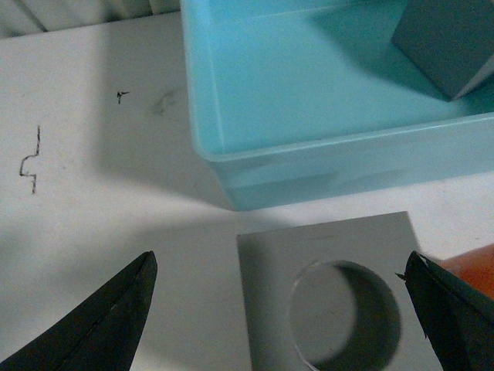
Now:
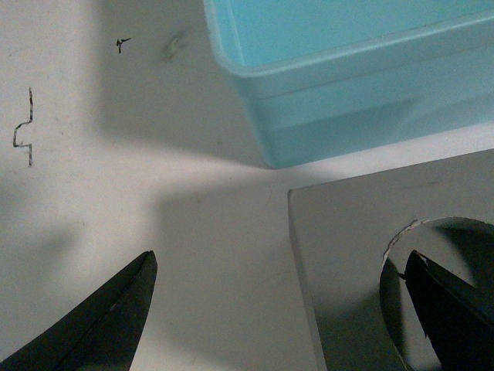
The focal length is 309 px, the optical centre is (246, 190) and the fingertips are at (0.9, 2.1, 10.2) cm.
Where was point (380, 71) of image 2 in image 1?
[309, 158]
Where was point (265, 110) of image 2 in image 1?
[228, 177]
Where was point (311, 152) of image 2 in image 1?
[266, 201]
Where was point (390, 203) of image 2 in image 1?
[302, 248]
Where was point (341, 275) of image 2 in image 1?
[265, 294]
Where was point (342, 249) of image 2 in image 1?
[268, 277]
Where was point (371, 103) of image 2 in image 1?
[306, 174]
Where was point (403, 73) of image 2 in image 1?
[327, 159]
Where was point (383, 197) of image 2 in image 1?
[297, 244]
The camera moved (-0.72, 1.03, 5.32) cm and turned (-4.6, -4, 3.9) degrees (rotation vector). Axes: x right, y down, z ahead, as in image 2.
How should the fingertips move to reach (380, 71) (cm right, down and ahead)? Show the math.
Match in image 1: (309, 158)
Lens distortion: small
Without the rotation = (309, 158) rotated by (4.6, 4, -3.9) degrees = (329, 127)
Parallax in y = 127 - 71 = 56 px
Pixels from centre = 127 - 190 = -63 px
Depth = (focal length × move down - pixels from centre × move ahead) / parallax = (309 × 1.03 - (-63) × 5.32) / 56 = (318.27 - (-335.16)) / 56 = 653.43 / 56 = 11.7 cm
Right of the camera = (x - centre x) × depth / focal length = (380 - 246) × 11.7 / 309 = 5.1 cm
Down from the camera = (y - centre y) × depth / focal length = (71 - 190) × 11.7 / 309 = -4.5 cm
Offset = (right, down, depth) - fingertips = (5.1, -4.5, 11.7) - (0.9, 2.1, 10.2) = (4.2, -6.6, 1.5) cm
If I closed now, would that point be between the fingertips? no
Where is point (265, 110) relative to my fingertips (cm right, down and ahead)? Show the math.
Match in image 1: (228, 177)
Lens distortion: small
Without the rotation = (228, 177) rotated by (4.6, 4, -3.9) degrees = (248, 153)
Parallax in y = 153 - 110 = 43 px
Pixels from centre = 153 - 190 = -37 px
Depth = (focal length × move down - pixels from centre × move ahead) / parallax = (309 × 1.03 - (-37) × 5.32) / 43 = (318.27 - (-196.84)) / 43 = 515.11 / 43 = 12.0 cm
Right of the camera = (x - centre x) × depth / focal length = (265 - 246) × 12.0 / 309 = 0.7 cm
Down from the camera = (y - centre y) × depth / focal length = (110 - 190) × 12.0 / 309 = -3.1 cm
Offset = (right, down, depth) - fingertips = (0.7, -3.1, 12.0) - (0.9, 2.1, 10.2) = (-0.2, -5.2, 1.8) cm
If I closed now, would that point be between the fingertips? no
